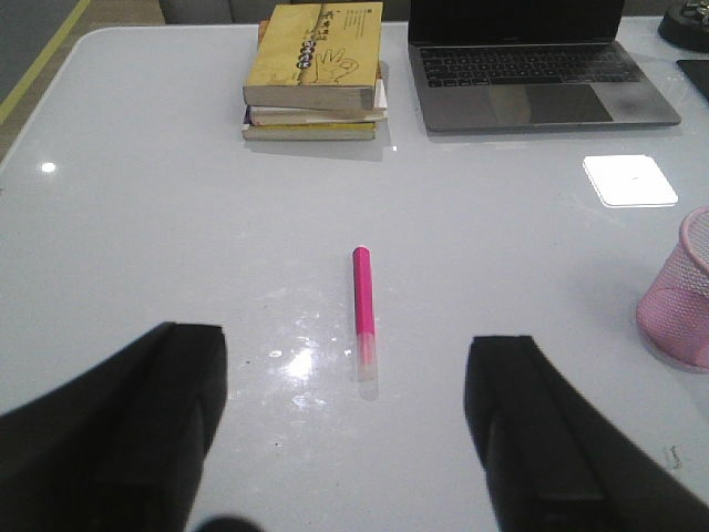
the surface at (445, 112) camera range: 0.658 m
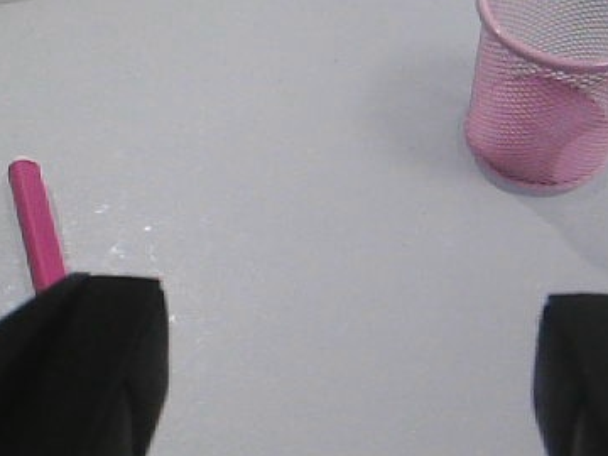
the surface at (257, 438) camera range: 0.373 m
